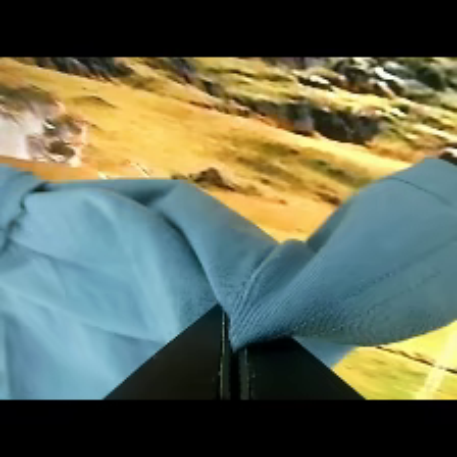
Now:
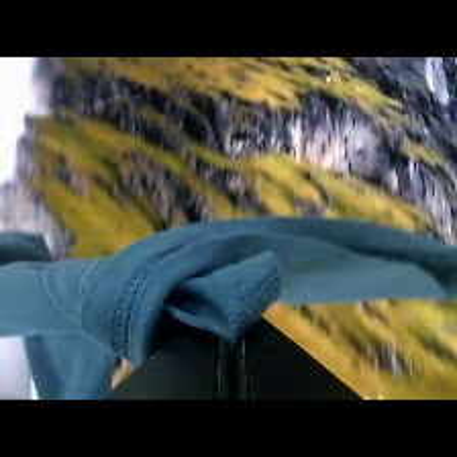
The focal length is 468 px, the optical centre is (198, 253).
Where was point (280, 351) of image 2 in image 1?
on the gripper
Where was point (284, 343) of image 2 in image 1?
on the gripper
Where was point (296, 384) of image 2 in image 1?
on the gripper
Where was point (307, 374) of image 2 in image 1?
on the gripper
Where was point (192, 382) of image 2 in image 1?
on the gripper
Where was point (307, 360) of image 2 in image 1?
on the gripper
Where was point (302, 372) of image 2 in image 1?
on the gripper
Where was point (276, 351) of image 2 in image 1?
on the gripper
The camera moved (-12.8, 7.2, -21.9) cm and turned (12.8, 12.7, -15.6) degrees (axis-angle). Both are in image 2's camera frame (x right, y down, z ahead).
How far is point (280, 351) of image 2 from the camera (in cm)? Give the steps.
Same point in image 1: it moves with the camera, so can't triangulate
Estimated depth: about 12.8 cm
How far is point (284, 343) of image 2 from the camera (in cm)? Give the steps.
Same point in image 1: it moves with the camera, so can't triangulate
Estimated depth: about 13.5 cm
